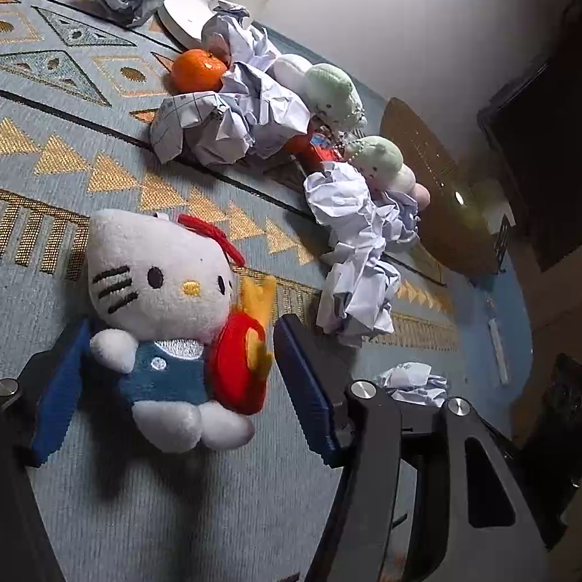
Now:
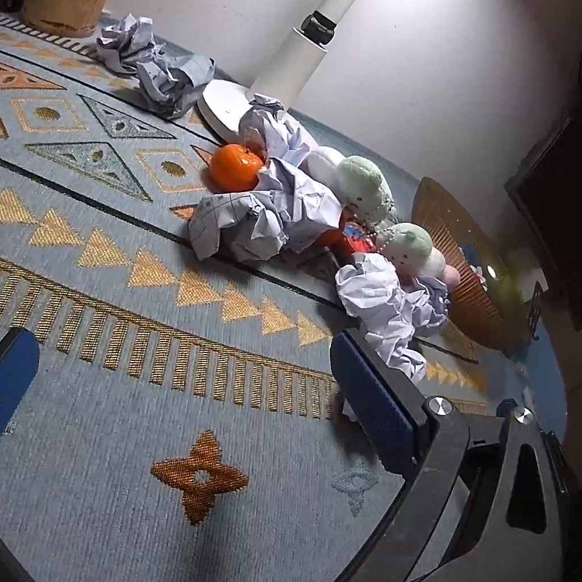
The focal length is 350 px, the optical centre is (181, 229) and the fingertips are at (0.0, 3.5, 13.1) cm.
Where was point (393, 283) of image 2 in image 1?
[364, 194]
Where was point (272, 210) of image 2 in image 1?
[238, 112]
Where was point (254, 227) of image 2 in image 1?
[219, 127]
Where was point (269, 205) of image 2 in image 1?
[234, 107]
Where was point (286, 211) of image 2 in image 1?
[252, 114]
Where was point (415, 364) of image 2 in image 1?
[389, 275]
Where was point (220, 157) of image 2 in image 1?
[183, 61]
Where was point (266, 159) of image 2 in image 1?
[230, 64]
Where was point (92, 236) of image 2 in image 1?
[49, 143]
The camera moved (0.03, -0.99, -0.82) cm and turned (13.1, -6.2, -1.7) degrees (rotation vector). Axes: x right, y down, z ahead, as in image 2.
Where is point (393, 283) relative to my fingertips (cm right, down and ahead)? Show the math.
Match in image 1: (364, 194)
Lens distortion: too large to triangulate
Estimated depth ≈ 20.1 cm
Right of the camera ≈ 14.2 cm
Down from the camera ≈ 3.7 cm
Offset = (right, down, depth) - fingertips = (14.2, 3.7, 20.1) - (0.0, 3.5, 13.1) = (14.2, 0.2, 7.0) cm
Between the fingers? no
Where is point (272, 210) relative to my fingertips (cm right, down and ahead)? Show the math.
Match in image 1: (238, 112)
Lens distortion: too large to triangulate
Estimated depth ≈ 19.5 cm
Right of the camera = (x - centre x) · depth / focal length = (272 - 181) · 19.5 / 350 = 5.1 cm
Down from the camera = (y - centre y) · depth / focal length = (210 - 229) · 19.5 / 350 = -1.1 cm
Offset = (right, down, depth) - fingertips = (5.1, -1.1, 19.5) - (0.0, 3.5, 13.1) = (5.1, -4.6, 6.4) cm
Between the fingers? no
